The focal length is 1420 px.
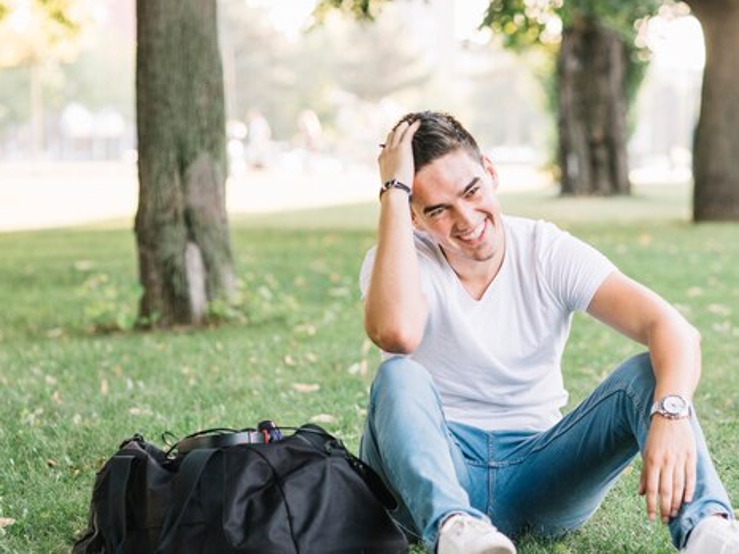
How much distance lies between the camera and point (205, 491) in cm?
388

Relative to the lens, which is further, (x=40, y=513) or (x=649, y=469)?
(x=40, y=513)

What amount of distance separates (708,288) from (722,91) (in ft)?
29.5

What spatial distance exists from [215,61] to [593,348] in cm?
330

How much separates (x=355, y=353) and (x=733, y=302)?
12.3 feet

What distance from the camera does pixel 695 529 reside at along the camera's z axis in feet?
12.2

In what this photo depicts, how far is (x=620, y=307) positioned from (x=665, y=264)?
33.4ft

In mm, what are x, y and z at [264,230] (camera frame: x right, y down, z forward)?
(-1494, -657, 20253)

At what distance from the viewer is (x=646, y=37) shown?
1350 inches

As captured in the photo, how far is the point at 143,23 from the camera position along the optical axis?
982cm

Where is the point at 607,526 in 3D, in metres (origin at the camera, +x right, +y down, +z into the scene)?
(0.79, 0.83, 4.67)

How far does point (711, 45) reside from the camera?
20.3 m

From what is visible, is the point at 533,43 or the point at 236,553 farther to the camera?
the point at 533,43

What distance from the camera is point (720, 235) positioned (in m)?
18.0

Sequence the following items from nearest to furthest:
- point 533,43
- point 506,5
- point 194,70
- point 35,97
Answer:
point 194,70 < point 506,5 < point 533,43 < point 35,97

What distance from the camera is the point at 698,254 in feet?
49.5

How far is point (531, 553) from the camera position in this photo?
14.0ft

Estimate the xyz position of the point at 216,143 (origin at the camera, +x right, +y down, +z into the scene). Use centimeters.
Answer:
(-105, -92, 982)

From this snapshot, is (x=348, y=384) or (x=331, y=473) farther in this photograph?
(x=348, y=384)

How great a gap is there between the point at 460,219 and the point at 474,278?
0.24 meters

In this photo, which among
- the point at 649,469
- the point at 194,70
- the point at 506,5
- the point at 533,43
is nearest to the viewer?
the point at 649,469

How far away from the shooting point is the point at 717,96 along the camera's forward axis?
2028cm

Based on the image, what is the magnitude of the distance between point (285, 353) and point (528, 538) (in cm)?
435
